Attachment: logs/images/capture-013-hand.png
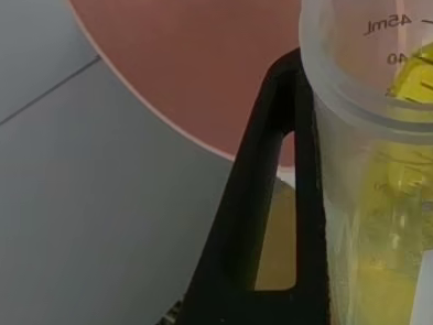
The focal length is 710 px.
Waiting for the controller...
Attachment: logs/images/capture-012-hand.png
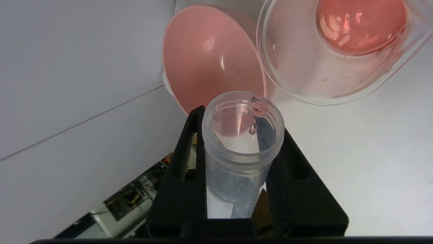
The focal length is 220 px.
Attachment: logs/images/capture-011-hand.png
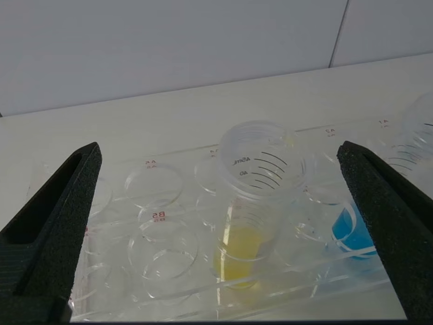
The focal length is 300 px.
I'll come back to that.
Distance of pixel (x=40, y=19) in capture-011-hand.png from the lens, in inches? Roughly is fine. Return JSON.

{"value_in": 10}

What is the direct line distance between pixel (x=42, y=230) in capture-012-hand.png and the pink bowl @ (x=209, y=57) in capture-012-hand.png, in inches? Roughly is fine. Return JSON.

{"value_in": 23}

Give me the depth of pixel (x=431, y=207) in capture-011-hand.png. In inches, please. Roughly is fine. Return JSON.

{"value_in": 3}

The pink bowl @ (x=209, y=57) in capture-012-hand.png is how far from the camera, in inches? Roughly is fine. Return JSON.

{"value_in": 12}

